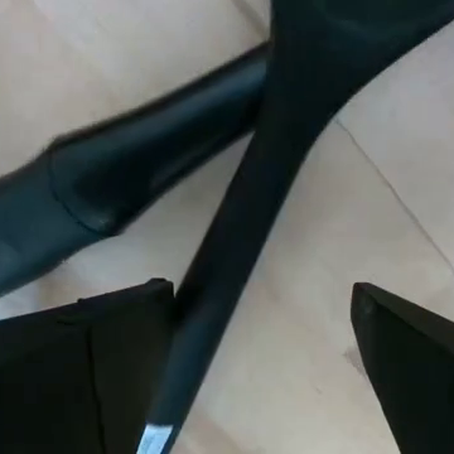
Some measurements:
Which way should someone move the black utensil at (339, 38) so it appears centred left-to-right in the photo, with the camera unchanged?
[a] right
[b] left

b

To bring the black handle at (72, 197) into line with the stationary gripper, toward which side of the picture should it be moved?
[a] right
[b] left

a

Select down or up: on screen, which way is the black handle at (72, 197) from the black utensil at (339, 38)?
[a] up
[b] down

b

